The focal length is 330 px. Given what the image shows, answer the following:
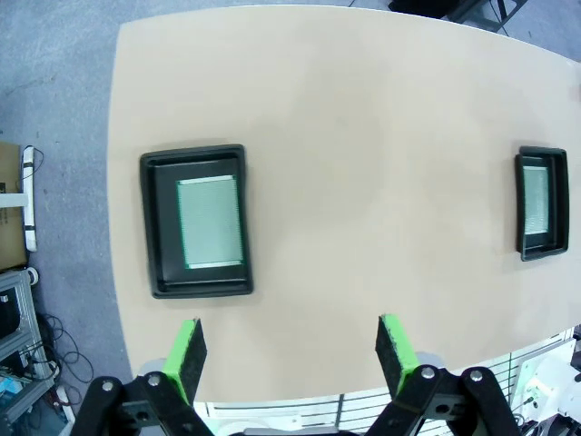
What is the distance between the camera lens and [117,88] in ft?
1.317

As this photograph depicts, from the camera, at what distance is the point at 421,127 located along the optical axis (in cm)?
44.3

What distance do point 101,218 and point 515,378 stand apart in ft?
5.262

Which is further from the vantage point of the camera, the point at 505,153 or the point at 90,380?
the point at 90,380

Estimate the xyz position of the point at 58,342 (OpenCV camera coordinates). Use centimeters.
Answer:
(-119.0, 61.7, 128.6)

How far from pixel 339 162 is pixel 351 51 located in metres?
0.169

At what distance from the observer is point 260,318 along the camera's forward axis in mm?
443

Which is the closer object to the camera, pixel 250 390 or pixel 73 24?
pixel 250 390

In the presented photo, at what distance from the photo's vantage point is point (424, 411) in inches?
3.14

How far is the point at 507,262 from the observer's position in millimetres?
473

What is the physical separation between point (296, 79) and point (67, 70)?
141.0 cm

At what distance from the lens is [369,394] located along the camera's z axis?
61.3cm

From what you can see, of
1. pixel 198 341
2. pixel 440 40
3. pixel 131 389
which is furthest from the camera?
pixel 440 40

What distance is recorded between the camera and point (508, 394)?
0.651m

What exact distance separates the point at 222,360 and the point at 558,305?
65.1 cm

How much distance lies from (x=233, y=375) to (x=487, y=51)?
2.230ft

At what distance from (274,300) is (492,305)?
37.1 cm

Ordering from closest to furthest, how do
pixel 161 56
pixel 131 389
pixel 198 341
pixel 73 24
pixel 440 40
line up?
pixel 131 389, pixel 198 341, pixel 161 56, pixel 440 40, pixel 73 24

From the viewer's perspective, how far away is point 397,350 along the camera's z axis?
0.111 metres

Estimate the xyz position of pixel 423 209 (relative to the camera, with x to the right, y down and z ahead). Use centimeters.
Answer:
(19.2, -1.8, 45.2)

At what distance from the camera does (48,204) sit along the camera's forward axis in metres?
1.231

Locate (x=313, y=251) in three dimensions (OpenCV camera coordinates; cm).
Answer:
(3.0, 4.0, 44.3)
